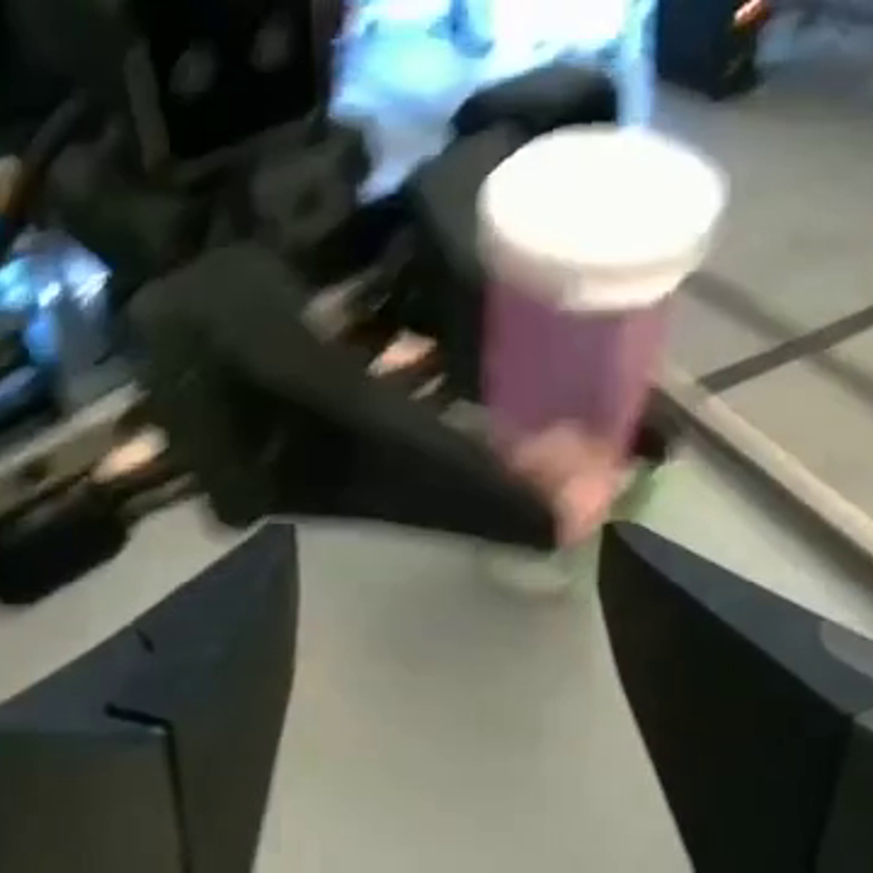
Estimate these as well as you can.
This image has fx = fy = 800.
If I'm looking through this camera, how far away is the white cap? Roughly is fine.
Maybe 4 inches.
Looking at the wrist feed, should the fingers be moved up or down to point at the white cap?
In the picture, up.
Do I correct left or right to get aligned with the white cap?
From what I can see, right.
